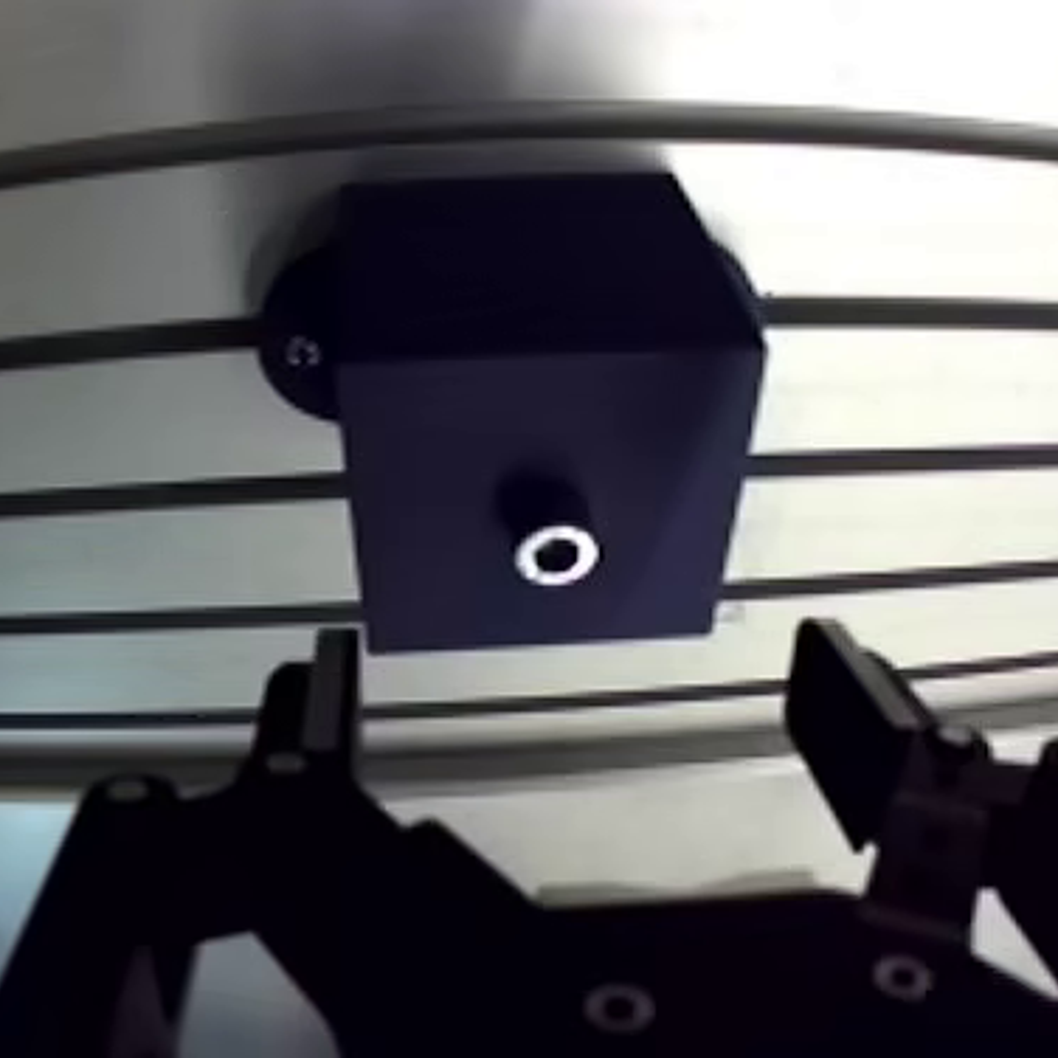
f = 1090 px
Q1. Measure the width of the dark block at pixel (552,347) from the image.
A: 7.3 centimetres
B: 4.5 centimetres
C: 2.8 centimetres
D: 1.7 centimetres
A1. A

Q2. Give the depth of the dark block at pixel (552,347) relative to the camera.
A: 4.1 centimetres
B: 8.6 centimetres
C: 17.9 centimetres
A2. C

